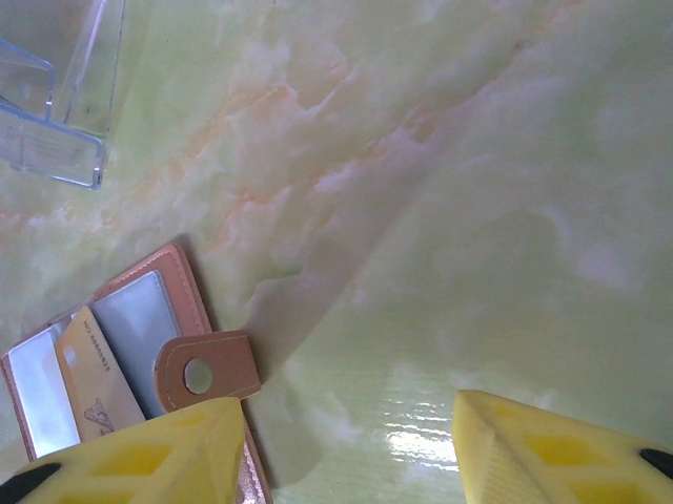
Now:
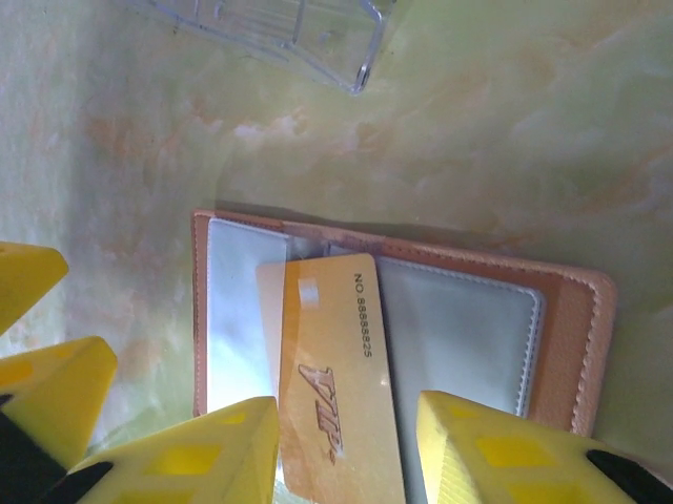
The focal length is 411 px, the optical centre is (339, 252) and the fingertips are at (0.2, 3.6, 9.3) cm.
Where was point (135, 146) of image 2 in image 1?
out of view
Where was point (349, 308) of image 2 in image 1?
[89, 347]
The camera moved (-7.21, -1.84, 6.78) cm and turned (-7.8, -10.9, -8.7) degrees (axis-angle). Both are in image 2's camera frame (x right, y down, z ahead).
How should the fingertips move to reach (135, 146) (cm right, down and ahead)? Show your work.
Same point in image 1: out of view, so can't triangulate
Depth: about 22.5 cm
Right of the camera: about -11.3 cm
Down from the camera: about -5.9 cm
From the fingertips = (right, down, depth) - fingertips = (-11.3, -5.9, 22.5) - (0.2, 3.6, 9.3) = (-11.5, -9.5, 13.2) cm
Would closing now pinch that exact spot? no
